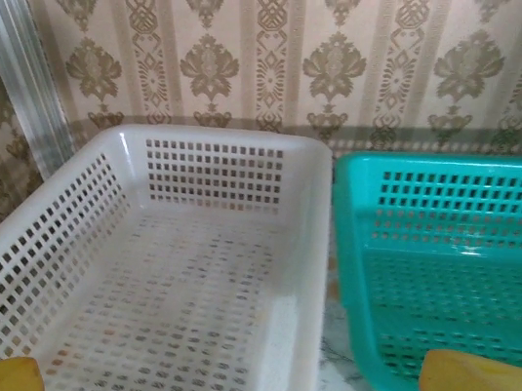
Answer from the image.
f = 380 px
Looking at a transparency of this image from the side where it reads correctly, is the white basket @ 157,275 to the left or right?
left
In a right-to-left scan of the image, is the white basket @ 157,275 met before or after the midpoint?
after
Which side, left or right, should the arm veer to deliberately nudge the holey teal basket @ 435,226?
right
